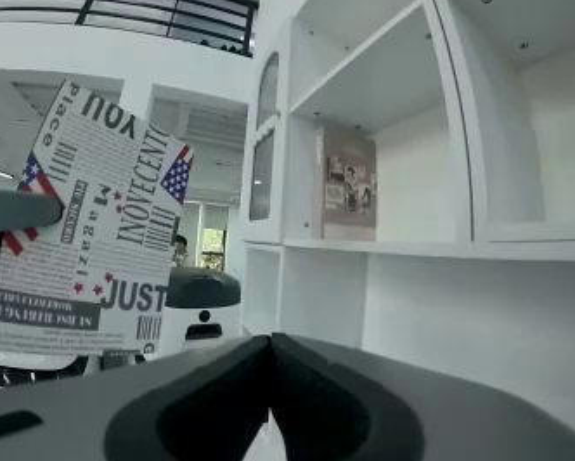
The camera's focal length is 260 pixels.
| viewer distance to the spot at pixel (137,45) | 151 centimeters |
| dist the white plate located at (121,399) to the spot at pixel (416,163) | can't see any white plate |
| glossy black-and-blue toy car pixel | not found |
